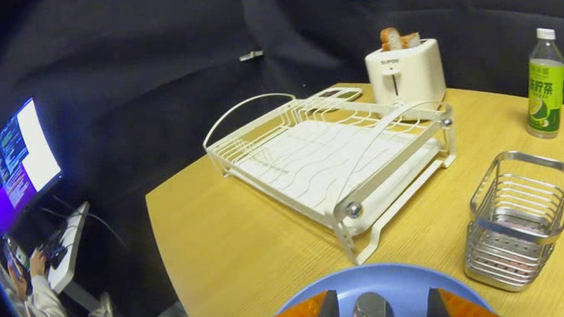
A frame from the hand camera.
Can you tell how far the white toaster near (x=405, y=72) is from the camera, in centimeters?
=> Roughly 44.8 centimeters.
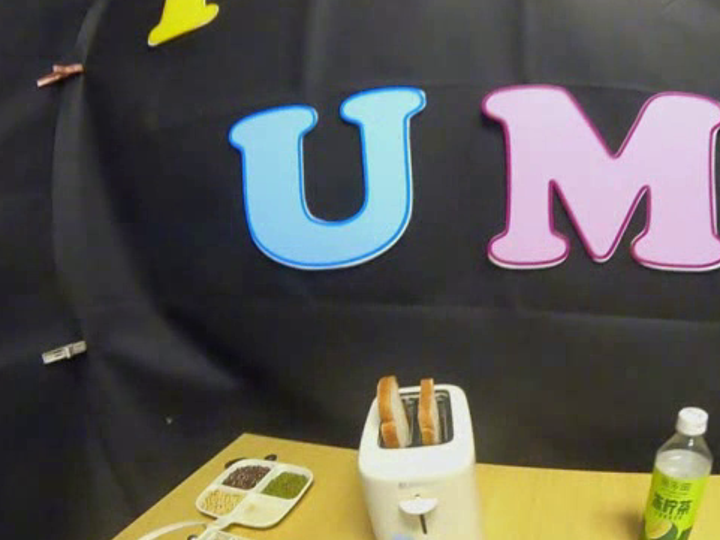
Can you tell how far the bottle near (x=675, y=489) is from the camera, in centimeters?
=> Roughly 35.7 centimeters.
